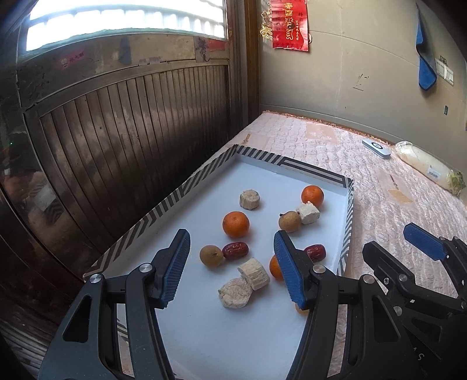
### Is the round brown fruit @ (x=211, y=256) thinner than 4 centimeters in width? (yes/no)
Yes

### To land on the round brown fruit @ (x=211, y=256), should the tray @ (x=211, y=342) move up or down on screen?
Up

